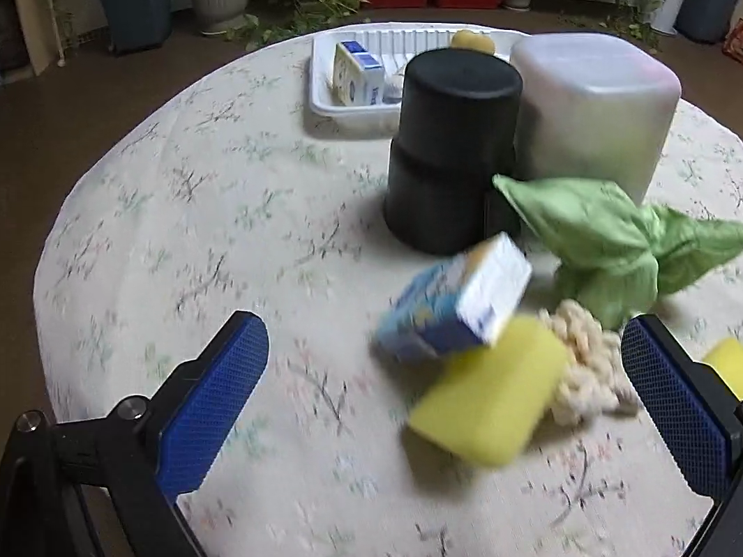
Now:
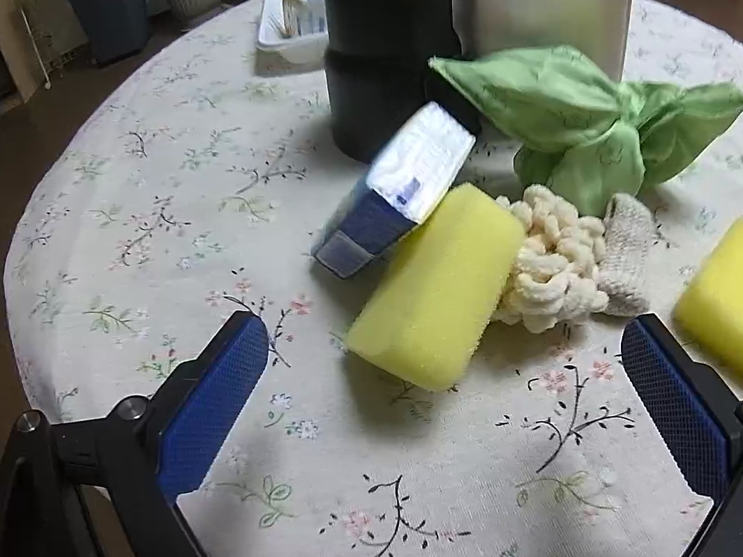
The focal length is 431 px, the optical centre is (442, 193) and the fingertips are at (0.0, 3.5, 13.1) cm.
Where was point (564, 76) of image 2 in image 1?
[607, 212]
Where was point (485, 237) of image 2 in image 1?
[542, 361]
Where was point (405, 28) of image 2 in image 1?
[475, 146]
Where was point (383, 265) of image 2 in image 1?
[444, 363]
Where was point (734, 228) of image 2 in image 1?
[721, 343]
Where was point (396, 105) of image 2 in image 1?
[454, 207]
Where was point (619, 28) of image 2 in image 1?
[654, 156]
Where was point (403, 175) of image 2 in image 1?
[483, 304]
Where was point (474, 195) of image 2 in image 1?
[536, 325]
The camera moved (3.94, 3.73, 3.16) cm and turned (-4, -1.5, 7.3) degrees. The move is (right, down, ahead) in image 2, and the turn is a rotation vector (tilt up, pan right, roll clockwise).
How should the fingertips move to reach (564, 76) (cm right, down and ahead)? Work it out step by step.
In image 1: (607, 212)
Lens distortion: too large to triangulate
Depth by eye ≈ 18.8 cm
Right of the camera ≈ 5.6 cm
Down from the camera ≈ -5.4 cm
Offset = (right, down, depth) - fingertips = (5.6, -5.4, 18.8) - (0.0, 3.5, 13.1) = (5.6, -8.9, 5.7) cm
Would the fingertips close on that exact spot? no
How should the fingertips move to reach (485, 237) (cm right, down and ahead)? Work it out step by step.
In image 1: (542, 361)
Lens distortion: too large to triangulate
Depth by eye ≈ 13.8 cm
Right of the camera = (x - centre x) × depth / focal length = (485 - 442) × 13.8 / 431 = 1.4 cm
Down from the camera = (y - centre y) × depth / focal length = (237 - 193) × 13.8 / 431 = 1.4 cm
Offset = (right, down, depth) - fingertips = (1.4, 1.4, 13.8) - (0.0, 3.5, 13.1) = (1.4, -2.1, 0.7) cm
Would the fingertips close on that exact spot? no
